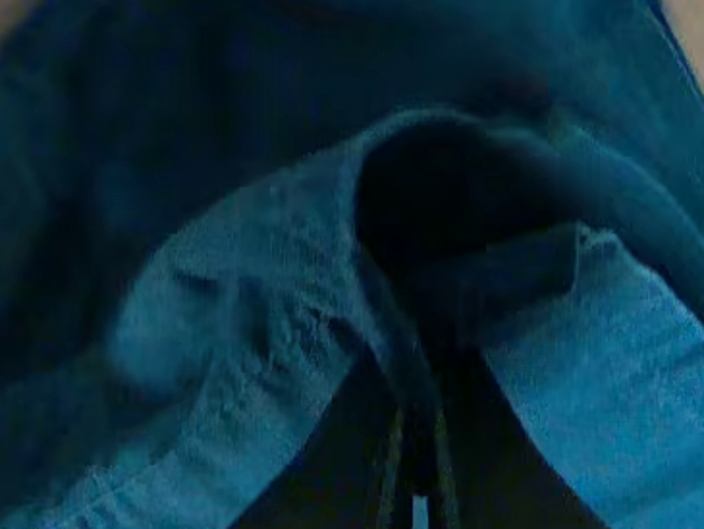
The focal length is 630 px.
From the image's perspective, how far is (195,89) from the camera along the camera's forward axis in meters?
0.289

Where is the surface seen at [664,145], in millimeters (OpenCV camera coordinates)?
(110, -42, 209)

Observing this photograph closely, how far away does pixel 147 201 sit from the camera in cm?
32.1

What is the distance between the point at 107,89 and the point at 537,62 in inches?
7.93

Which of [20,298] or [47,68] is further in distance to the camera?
[20,298]

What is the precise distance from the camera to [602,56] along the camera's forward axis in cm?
20.9

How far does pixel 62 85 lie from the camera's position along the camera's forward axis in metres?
0.314

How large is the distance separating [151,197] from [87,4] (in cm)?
9.0

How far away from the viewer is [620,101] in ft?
0.693

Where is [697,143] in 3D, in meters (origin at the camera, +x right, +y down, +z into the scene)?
(0.120, -0.042, 0.204)

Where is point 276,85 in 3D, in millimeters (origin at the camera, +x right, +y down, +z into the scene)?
(-31, -76, 271)

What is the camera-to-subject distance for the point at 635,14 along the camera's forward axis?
196 mm

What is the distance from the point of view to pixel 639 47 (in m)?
0.202

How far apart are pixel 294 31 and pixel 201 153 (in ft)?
0.247

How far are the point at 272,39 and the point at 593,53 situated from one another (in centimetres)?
13.0

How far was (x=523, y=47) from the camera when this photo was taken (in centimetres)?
21.9

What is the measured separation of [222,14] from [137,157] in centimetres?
8.6

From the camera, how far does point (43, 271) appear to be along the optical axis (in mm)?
365
